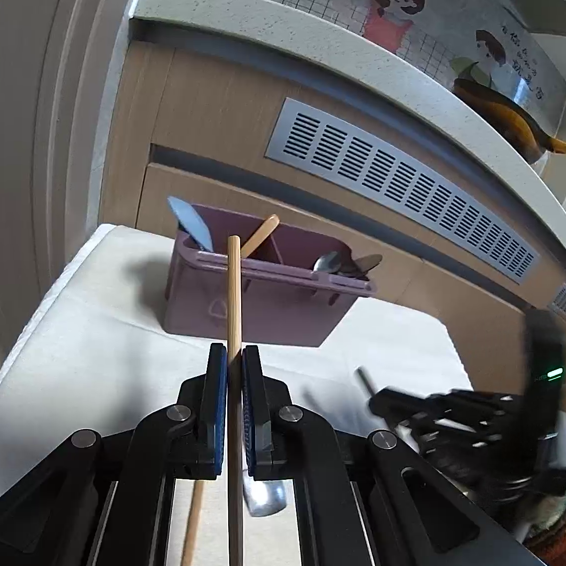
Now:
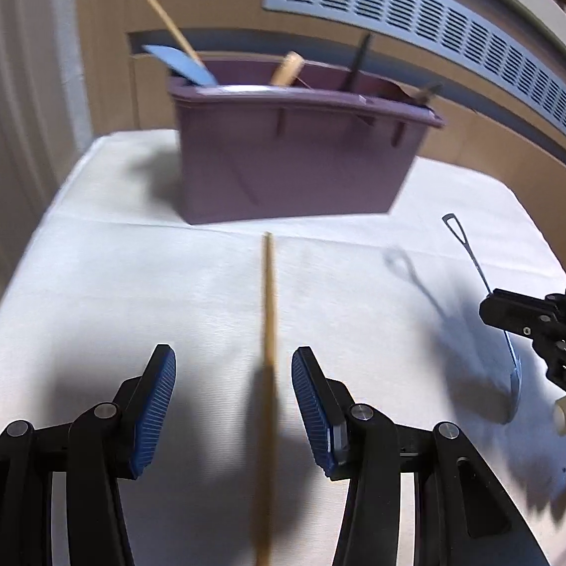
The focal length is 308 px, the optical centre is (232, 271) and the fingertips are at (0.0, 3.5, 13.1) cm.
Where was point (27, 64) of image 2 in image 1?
[68, 156]
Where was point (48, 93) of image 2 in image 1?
[76, 184]
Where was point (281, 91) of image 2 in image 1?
[253, 262]
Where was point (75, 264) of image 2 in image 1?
[77, 341]
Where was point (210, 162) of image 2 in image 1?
[191, 298]
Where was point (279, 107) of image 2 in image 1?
[247, 277]
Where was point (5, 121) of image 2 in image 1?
[37, 195]
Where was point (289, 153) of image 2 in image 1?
[251, 302]
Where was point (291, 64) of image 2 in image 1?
[269, 224]
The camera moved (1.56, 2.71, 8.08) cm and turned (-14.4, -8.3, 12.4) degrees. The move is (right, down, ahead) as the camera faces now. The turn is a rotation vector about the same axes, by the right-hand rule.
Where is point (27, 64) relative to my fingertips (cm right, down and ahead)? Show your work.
In image 1: (68, 156)
Lens distortion: too large to triangulate
Estimated depth ≈ 16.1 cm
Right of the camera ≈ -16.4 cm
Down from the camera ≈ -16.6 cm
From the fingertips = (right, down, depth) − fingertips = (-16.4, -16.6, 16.1) − (0.0, 3.5, 13.1) = (-16.4, -20.1, 3.0) cm
Between the fingers? no
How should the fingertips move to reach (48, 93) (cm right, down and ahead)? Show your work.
In image 1: (76, 184)
Lens distortion: too large to triangulate
Estimated depth ≈ 20.1 cm
Right of the camera ≈ -16.3 cm
Down from the camera ≈ -15.7 cm
From the fingertips = (right, down, depth) − fingertips = (-16.3, -15.7, 20.1) − (0.0, 3.5, 13.1) = (-16.3, -19.2, 7.0) cm
Between the fingers? no
